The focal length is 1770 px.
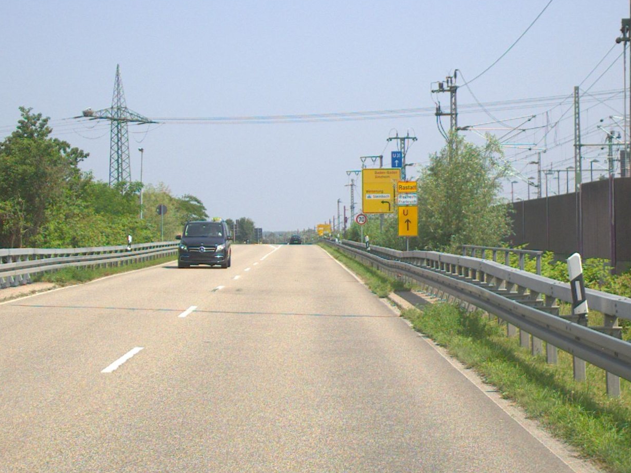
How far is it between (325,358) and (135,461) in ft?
31.9

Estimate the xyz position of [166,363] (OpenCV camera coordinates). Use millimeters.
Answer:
(-1723, 1458, 20476)

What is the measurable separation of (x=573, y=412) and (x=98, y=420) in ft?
12.6

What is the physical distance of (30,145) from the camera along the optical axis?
55.7m

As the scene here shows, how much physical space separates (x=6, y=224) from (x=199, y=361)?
1296 inches

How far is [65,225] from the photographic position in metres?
54.7

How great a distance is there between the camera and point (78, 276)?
47187 mm

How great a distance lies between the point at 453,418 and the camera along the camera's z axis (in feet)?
48.0

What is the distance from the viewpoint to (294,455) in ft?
40.2

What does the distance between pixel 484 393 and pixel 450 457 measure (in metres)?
4.85

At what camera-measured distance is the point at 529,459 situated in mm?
12071

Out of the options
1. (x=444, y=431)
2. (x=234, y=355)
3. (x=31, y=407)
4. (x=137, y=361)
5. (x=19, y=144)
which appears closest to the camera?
(x=444, y=431)

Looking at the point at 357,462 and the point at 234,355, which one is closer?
the point at 357,462

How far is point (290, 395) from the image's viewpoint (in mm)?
16622

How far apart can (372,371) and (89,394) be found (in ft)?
13.6

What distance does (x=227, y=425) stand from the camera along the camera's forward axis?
14017 mm

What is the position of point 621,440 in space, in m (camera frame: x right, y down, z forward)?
(2.09, 1.38, 12.07)

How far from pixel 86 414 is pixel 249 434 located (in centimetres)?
195

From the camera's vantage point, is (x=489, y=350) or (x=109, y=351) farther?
(x=109, y=351)

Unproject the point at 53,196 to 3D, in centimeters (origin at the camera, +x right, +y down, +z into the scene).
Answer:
(-789, -120, 5345)

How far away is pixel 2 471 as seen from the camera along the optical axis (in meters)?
11.3

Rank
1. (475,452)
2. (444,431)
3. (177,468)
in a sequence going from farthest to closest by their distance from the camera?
(444,431), (475,452), (177,468)

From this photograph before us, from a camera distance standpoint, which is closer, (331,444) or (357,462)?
(357,462)
